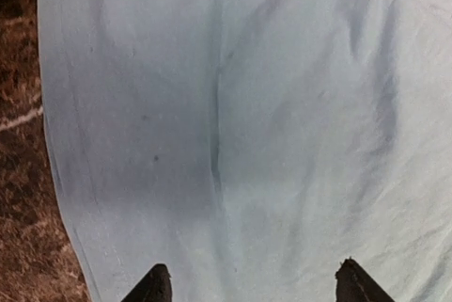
Prompt: Relative to the gripper, is the cloth at (300, 73) on the left?
Response: no

Prompt: what depth is the cloth at (300, 73) at
In millimetres, please.
Response: 178 millimeters

Prompt: I'd like to know the vertical offset, gripper frame, from my fingers' line to the cloth at (300, 73). In millimetres, please.
Response: up: 32 millimeters

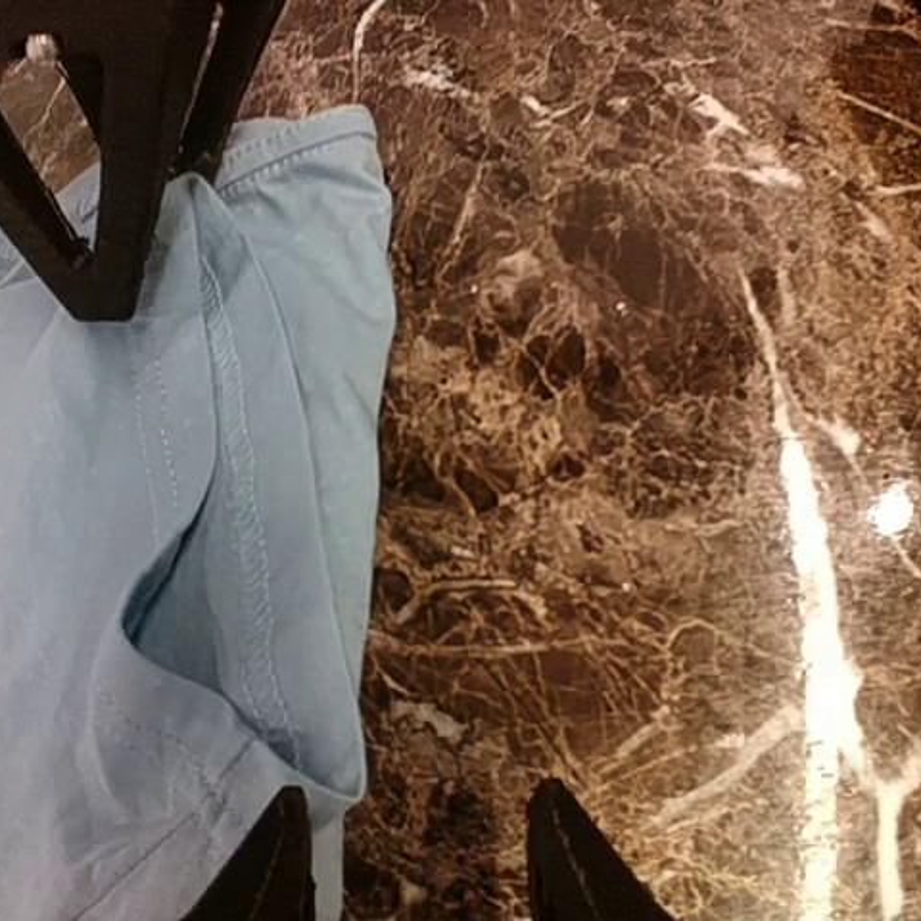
Prompt: Relative to the gripper, is the pale blue garment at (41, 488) on the left?
Response: yes

Prompt: what depth is the pale blue garment at
In millimetres, please.
Response: 143 millimeters

Prompt: I'd like to know the vertical offset, gripper frame, from my fingers' line to the pale blue garment. In millimetres, please.
Response: up: 23 millimeters

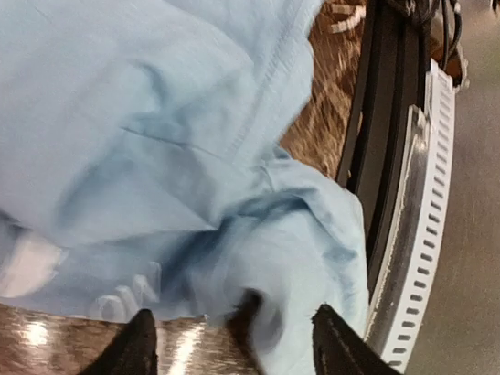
Prompt: Relative to the gripper, is the slotted white strip on the left?
Response: no

Prompt: what depth is the slotted white strip at
In millimetres, please.
Response: 242 millimeters

Prompt: I'd like to know the vertical offset, gripper frame, from my fingers' line to the slotted white strip. In millimetres, please.
Response: up: 26 millimeters

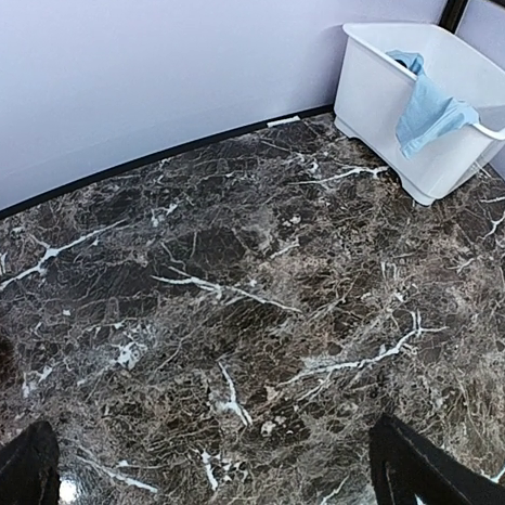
Prompt: Relative to the gripper, is the blue cloth at (434, 114) on the left?
Response: no

Prompt: what depth is the blue cloth at (434, 114) at
In millimetres, please.
Response: 366 millimeters

Prompt: I'd like to know the vertical offset, gripper frame, from my fingers' line to the blue cloth at (434, 114). In millimetres, please.
Response: up: 81 millimeters

